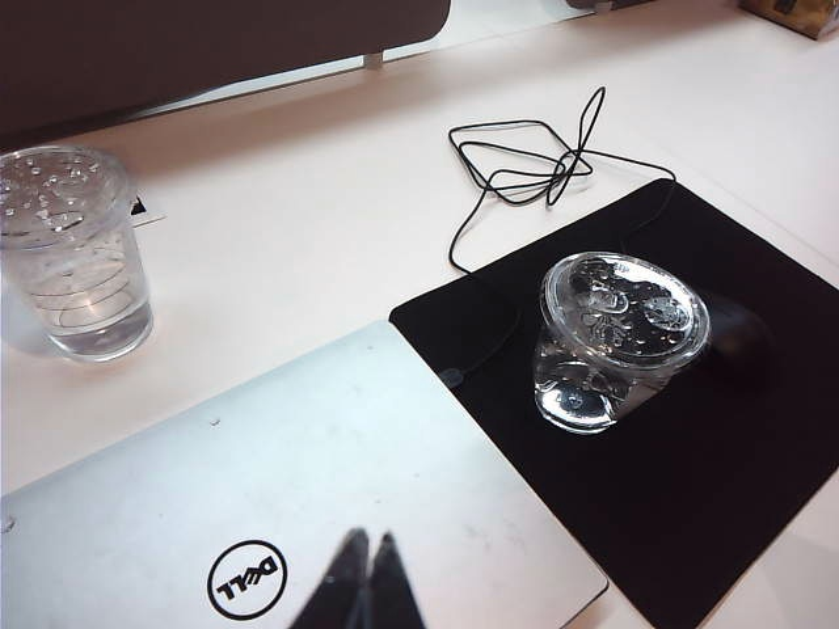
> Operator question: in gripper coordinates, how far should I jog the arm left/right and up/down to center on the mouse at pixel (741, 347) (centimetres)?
23.9 cm to the right; 15.9 cm down
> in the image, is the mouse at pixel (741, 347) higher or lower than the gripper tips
higher
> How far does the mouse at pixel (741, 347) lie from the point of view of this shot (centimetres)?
44.8 cm
